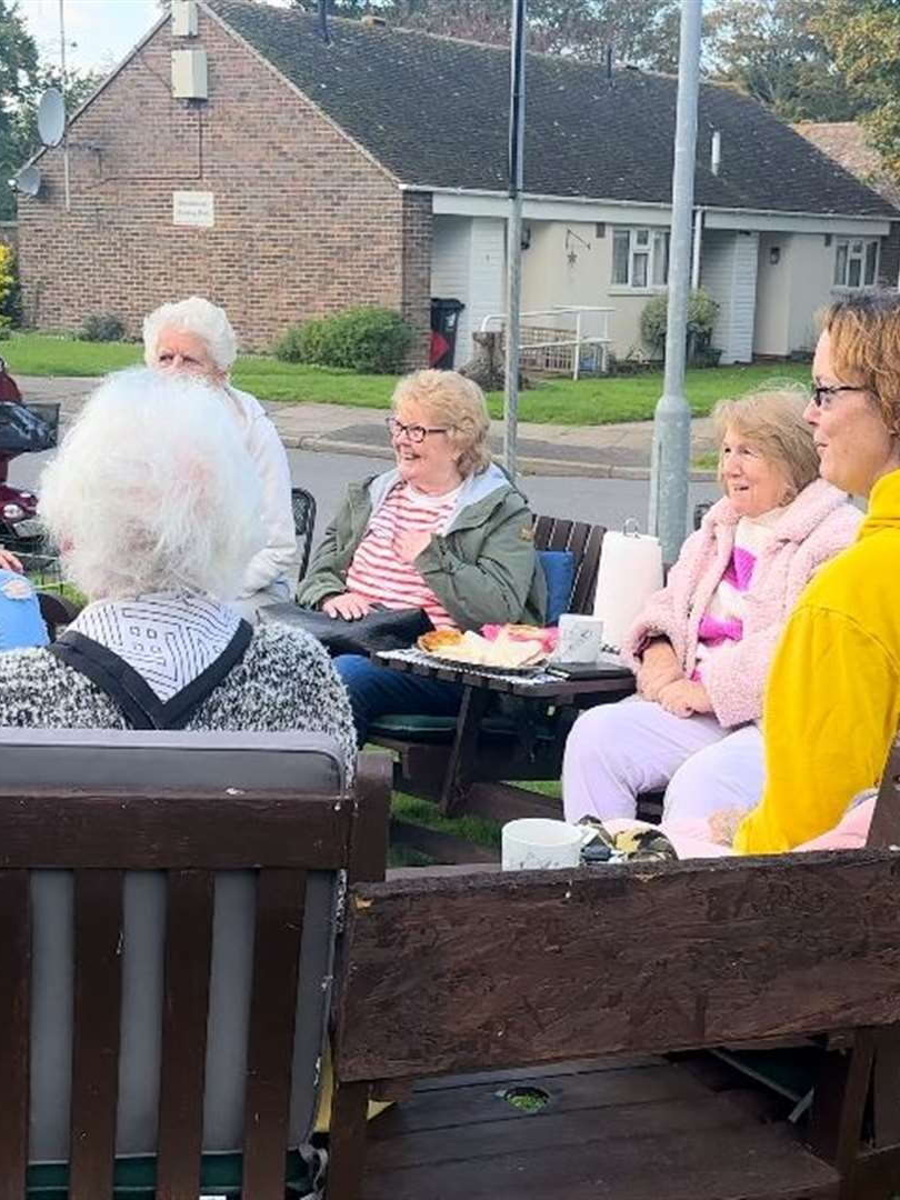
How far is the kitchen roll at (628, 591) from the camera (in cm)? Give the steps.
Opposite edges: (633, 532), (617, 651)
Real span ≈ 34.2 cm
Apparent span = √((633 - 617)² + (651 - 532)²) = 120 px
Focal length ≈ 1650 px
Distance = focal length × real span / apparent span = 1650 × 34.2 / 120 = 470.3 cm
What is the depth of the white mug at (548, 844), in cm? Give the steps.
Opposite edges: (500, 844), (585, 844)
Real span ≈ 13.7 cm
Apparent span = 585 - 500 = 85 px
Distance = focal length × real span / apparent span = 1650 × 13.7 / 85 = 265.9 cm
